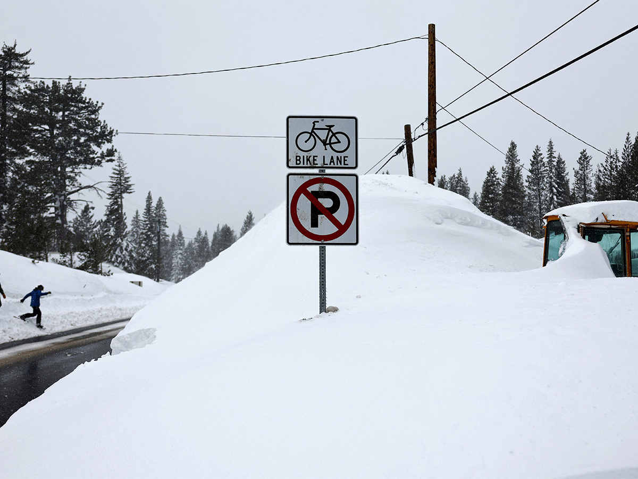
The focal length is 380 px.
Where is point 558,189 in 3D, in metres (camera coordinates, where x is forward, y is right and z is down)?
(55.75, 35.20, -7.38)

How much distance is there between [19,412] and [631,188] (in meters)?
45.4

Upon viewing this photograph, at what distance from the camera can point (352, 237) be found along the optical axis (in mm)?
4969

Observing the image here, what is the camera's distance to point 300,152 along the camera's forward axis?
502 cm

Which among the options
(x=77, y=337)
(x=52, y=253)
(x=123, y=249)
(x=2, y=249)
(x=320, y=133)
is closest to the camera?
(x=320, y=133)

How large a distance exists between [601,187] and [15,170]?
186ft

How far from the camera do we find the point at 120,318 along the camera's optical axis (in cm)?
1905

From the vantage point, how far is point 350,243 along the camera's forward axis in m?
4.96

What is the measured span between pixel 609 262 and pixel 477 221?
4086 millimetres

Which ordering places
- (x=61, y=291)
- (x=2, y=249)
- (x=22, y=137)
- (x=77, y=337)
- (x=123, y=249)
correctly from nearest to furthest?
(x=77, y=337) < (x=61, y=291) < (x=2, y=249) < (x=22, y=137) < (x=123, y=249)

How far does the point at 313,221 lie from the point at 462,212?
29.9ft

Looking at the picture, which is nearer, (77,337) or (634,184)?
(77,337)

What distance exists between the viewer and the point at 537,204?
2645 inches

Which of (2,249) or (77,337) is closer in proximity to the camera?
(77,337)

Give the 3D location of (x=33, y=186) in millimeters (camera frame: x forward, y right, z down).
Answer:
(31703, -23886, -4422)

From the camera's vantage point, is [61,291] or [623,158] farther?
[623,158]

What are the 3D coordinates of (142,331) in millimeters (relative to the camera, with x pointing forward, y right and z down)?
(7484, -3478, 1810)

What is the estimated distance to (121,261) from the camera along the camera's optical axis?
164ft

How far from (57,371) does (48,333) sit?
650 centimetres

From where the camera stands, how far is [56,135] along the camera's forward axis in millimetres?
36906

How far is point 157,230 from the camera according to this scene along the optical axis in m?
70.0

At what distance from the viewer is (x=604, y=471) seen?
1.78 metres

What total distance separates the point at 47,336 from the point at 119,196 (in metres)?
52.4
